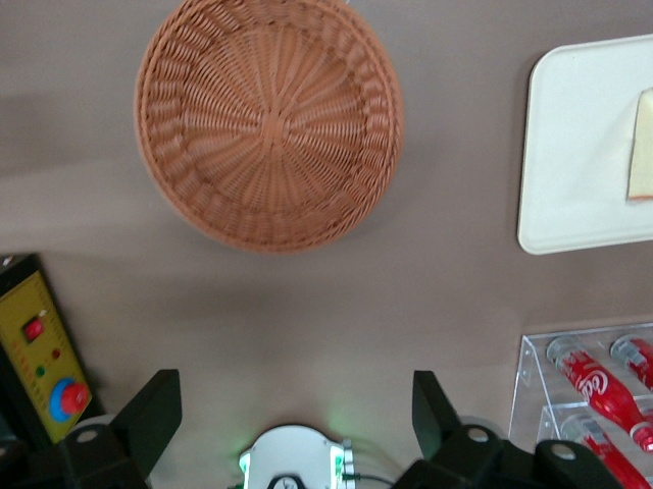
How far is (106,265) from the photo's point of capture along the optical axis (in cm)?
55.1

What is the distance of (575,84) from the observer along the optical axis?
0.48 m

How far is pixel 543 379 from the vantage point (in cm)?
63.7

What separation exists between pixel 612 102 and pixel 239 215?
488 millimetres

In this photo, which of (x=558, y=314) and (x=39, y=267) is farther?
(x=558, y=314)

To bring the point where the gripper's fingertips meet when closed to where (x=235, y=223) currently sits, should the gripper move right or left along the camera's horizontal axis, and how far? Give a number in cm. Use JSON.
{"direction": "left", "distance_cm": 10.6}

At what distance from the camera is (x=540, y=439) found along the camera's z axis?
2.354ft

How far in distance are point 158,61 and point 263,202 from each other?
19.3 cm

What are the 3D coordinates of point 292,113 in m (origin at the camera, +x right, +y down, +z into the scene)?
(-0.044, -0.161, 0.467)

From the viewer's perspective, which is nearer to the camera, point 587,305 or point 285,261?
point 285,261

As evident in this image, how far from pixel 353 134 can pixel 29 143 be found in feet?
1.30

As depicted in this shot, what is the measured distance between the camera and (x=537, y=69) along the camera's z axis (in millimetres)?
465

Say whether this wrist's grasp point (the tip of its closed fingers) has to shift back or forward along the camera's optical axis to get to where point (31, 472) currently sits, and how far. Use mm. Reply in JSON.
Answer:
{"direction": "back", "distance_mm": 66}

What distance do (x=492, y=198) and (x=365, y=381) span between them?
35.3 cm

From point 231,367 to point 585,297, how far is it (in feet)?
1.86

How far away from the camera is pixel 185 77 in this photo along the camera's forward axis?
443 mm

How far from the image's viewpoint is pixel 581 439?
567mm

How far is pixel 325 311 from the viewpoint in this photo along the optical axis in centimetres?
59.7

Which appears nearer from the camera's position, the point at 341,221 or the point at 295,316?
the point at 341,221

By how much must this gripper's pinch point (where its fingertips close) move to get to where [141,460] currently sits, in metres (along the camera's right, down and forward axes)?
(-0.044, 0.011, -0.046)

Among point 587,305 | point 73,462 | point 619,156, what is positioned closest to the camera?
point 73,462

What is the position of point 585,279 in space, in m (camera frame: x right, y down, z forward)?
(0.387, 0.045, 0.594)

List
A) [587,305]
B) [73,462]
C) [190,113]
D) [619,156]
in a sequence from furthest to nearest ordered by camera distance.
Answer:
1. [587,305]
2. [619,156]
3. [190,113]
4. [73,462]

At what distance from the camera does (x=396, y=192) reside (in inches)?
20.65

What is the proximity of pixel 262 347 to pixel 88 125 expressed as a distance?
1.265 feet

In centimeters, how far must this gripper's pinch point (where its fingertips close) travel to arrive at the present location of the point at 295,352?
47.9

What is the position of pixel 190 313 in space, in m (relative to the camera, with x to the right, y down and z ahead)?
(-0.207, 0.095, 0.589)
